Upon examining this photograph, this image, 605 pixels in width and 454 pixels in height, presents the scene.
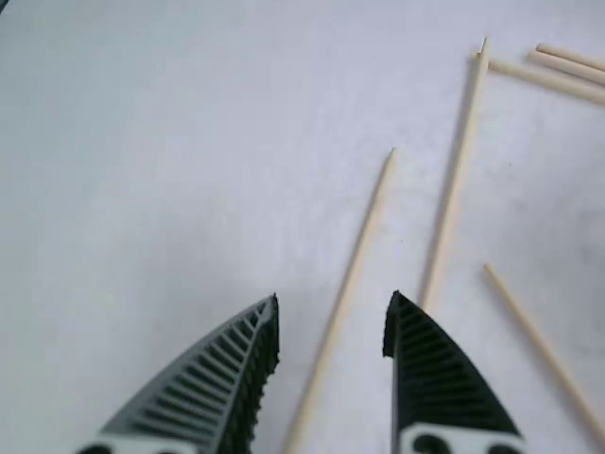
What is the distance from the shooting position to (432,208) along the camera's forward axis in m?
0.208

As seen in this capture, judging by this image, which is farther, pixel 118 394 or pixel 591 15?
pixel 591 15

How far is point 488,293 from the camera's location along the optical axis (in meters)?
0.183

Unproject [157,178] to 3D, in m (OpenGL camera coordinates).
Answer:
(-0.091, 0.031, -0.267)

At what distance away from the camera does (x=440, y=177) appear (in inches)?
8.47

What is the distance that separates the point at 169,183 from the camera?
0.262 m

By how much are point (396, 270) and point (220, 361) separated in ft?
0.383

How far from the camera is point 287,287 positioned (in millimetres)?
209

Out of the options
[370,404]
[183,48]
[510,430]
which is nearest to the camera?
[510,430]

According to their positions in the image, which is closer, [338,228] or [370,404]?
[370,404]

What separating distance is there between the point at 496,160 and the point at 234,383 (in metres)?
0.175

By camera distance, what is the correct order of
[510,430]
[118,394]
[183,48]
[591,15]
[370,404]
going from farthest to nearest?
1. [183,48]
2. [591,15]
3. [118,394]
4. [370,404]
5. [510,430]

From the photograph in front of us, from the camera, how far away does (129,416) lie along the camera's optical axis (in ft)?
0.269

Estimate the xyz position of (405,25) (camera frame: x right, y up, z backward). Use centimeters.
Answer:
(6.5, 13.0, -27.4)

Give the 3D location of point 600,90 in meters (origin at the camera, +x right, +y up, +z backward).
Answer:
(0.150, 0.069, -0.214)

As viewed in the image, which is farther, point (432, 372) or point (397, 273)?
point (397, 273)

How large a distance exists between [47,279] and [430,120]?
0.779 feet

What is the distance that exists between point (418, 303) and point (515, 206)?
0.212 feet

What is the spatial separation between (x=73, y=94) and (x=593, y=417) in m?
0.380

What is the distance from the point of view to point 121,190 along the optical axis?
10.66 inches

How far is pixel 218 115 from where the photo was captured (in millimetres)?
280

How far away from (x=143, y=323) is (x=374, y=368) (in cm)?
12.0

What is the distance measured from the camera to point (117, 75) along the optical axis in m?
0.332
